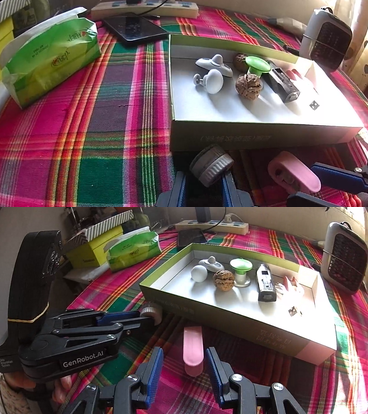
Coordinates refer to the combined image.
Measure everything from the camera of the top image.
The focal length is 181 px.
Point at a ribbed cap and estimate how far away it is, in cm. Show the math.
Position in the image: (211, 164)
Edges: (196, 178), (224, 151)
Apparent span = sqrt((224 - 196)^2 + (178 - 151)^2) = 39 px
True span: about 2.6 cm
Depth = focal length * true span / apparent span = 181 * 2.6 / 39 = 12.1 cm
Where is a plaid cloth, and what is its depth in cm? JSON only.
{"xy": [85, 165], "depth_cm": 11.8}
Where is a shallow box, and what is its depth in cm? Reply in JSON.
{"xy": [262, 133], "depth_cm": 13.7}
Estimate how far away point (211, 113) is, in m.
0.174
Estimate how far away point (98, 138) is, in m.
0.135
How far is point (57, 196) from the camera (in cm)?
9.7
